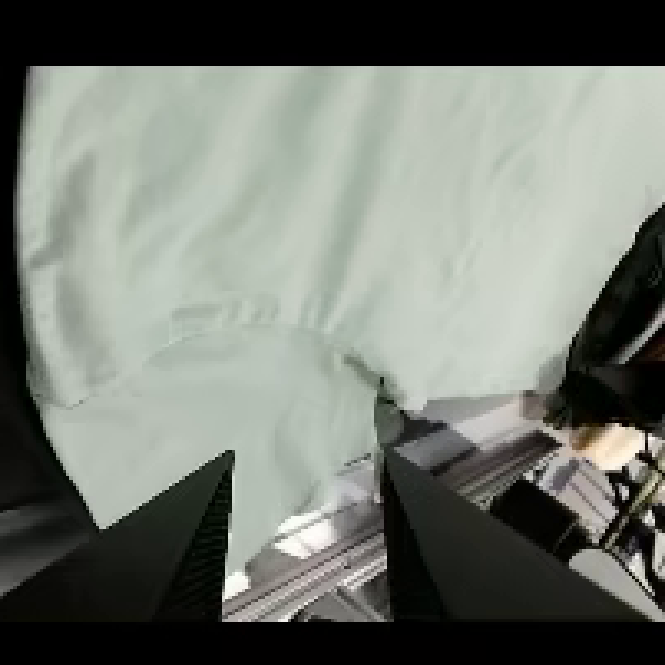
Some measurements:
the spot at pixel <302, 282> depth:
33.3 cm
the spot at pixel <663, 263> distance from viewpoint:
84.9 cm
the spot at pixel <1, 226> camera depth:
21.3 cm
